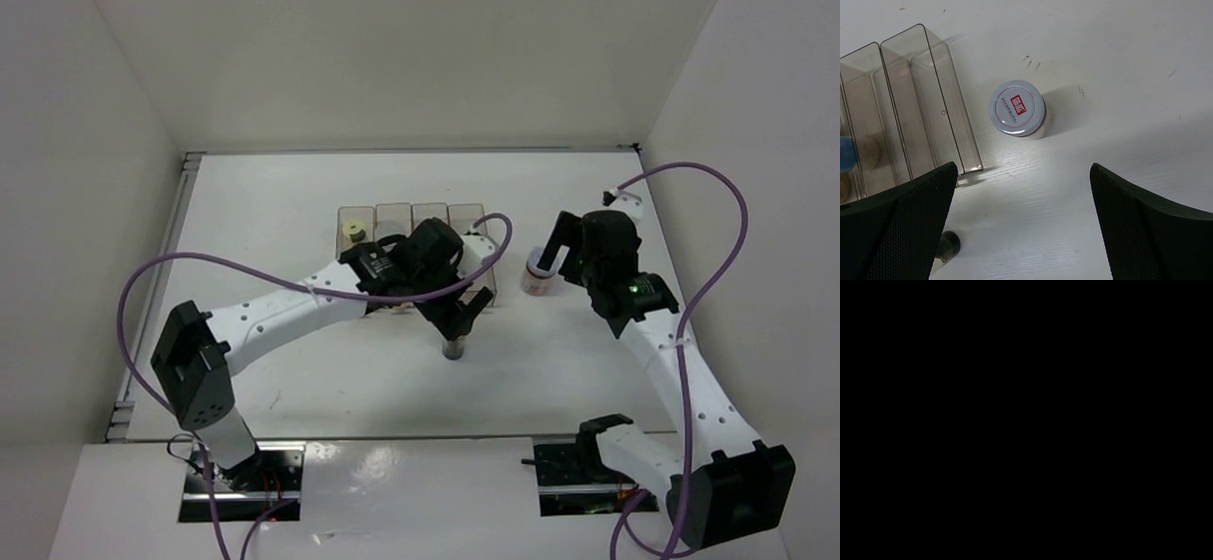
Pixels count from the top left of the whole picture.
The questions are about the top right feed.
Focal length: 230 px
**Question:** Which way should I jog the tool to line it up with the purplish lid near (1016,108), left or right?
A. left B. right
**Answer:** A. left

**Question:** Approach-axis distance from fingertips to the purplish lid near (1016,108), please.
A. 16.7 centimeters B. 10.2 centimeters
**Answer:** B. 10.2 centimeters

